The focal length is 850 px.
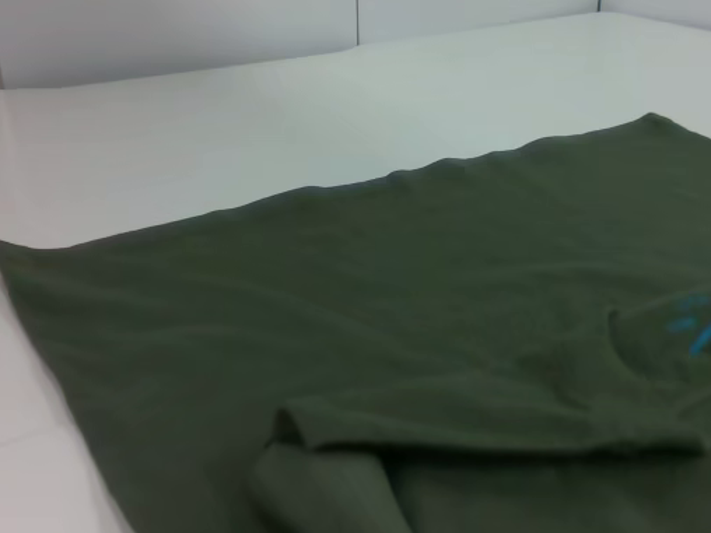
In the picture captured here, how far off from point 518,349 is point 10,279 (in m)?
0.272

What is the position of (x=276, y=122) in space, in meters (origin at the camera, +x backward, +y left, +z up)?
(-0.736, 0.068, 0.124)

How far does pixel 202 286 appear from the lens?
1.505 feet

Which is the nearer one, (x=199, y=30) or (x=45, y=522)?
(x=45, y=522)

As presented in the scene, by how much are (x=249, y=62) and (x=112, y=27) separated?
151 mm

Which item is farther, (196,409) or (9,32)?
(9,32)

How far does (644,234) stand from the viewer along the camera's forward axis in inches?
19.74

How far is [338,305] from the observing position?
17.16 inches

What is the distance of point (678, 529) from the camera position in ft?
0.940

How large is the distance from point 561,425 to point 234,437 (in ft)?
0.424

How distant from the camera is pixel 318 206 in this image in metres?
0.555

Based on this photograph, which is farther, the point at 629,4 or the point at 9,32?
the point at 629,4

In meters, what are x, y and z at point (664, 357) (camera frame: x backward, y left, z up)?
(-0.383, -0.138, -0.041)

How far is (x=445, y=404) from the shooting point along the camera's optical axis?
1.129 feet

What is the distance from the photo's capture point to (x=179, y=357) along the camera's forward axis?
15.51 inches

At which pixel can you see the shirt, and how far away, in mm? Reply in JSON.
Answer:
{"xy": [389, 339], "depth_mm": 404}

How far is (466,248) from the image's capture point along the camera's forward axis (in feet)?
1.615

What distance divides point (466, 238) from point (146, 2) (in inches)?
20.69
